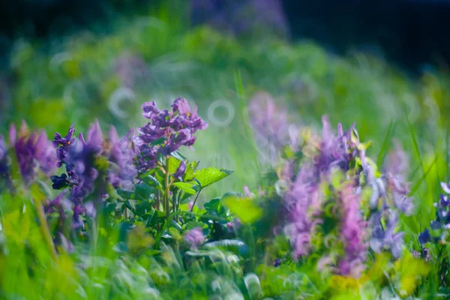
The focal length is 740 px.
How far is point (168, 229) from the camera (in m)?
0.603
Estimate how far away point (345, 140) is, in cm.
56.5
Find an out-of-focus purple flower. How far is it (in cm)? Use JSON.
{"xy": [301, 213], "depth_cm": 53.5}
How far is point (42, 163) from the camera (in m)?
0.543
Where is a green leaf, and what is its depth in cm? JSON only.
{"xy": [243, 208], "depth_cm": 53.4}
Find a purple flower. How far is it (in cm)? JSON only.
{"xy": [79, 167], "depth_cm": 54.1}
